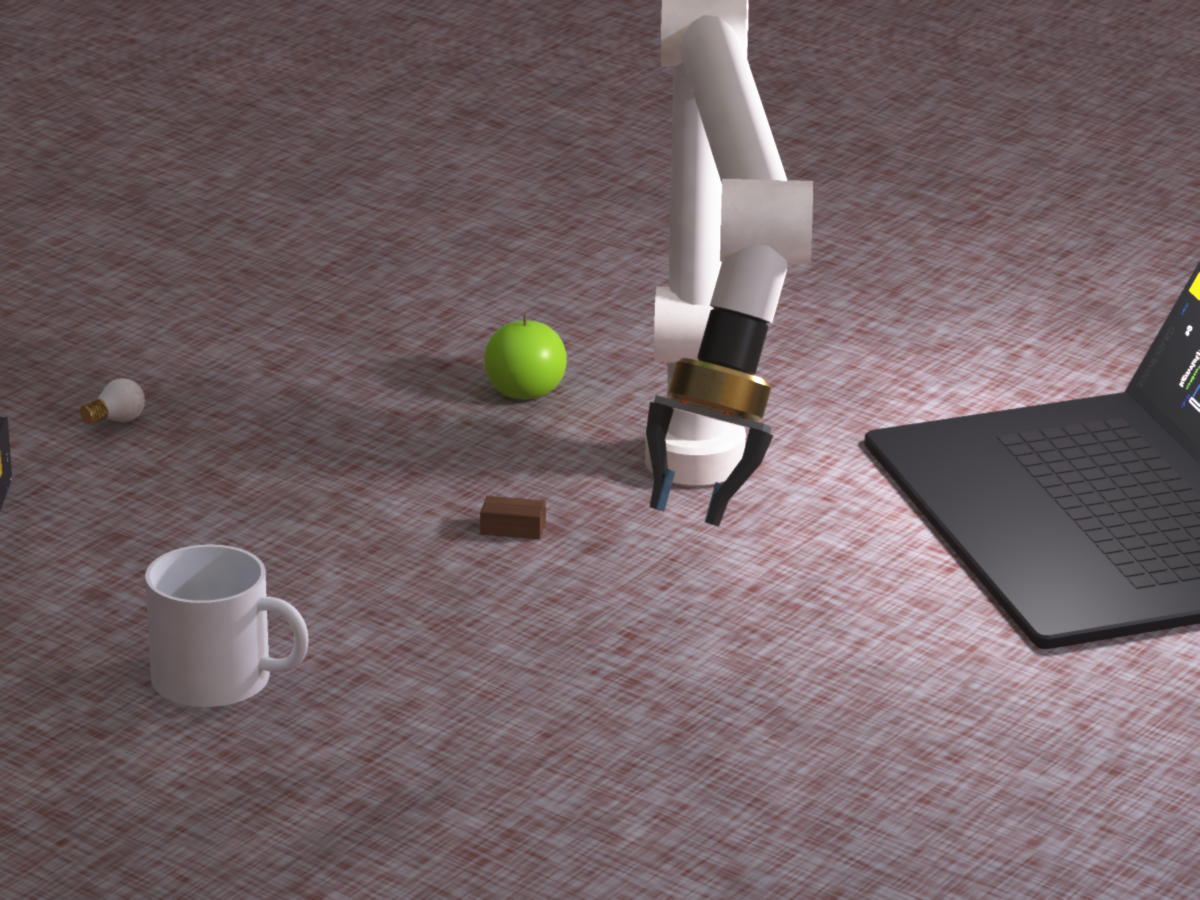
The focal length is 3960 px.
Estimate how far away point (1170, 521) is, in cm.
308.5
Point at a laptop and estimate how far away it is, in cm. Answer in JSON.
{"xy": [1074, 496], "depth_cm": 312.4}
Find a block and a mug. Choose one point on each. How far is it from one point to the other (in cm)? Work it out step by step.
Block: pixel (513, 517), depth ≈ 307.6 cm
Mug: pixel (213, 626), depth ≈ 282.6 cm
Gap across the image ≈ 22.1 cm
Depth gap = 307.6 - 282.6 = 25.0 cm
Total distance = sqrt(gap across the image^2 + depth gap^2) = sqrt(22.1^2 + 25.0^2) = 33.4 cm
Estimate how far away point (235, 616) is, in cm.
283.0
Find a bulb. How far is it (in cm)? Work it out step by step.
Position in the image: (115, 403)
Edge pixels: (92, 401), (144, 398)
Size in the image = sqrt((144 - 92)^2 + (401 - 398)^2) = 52 px
Physical size ≈ 4.2 cm
Distance = focal length * physical size / size in the image = 3960 * 4.2 / 52 = 319.8 cm
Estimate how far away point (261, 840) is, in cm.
270.0
